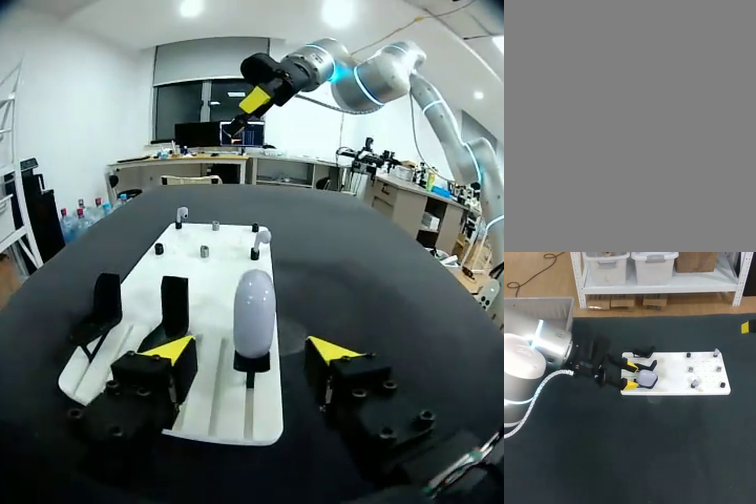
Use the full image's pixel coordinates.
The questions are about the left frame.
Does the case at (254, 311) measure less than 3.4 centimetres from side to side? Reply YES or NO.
YES
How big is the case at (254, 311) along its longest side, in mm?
I'd guess 52 millimetres.
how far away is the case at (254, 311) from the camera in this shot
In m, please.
Estimated at 0.116 metres.
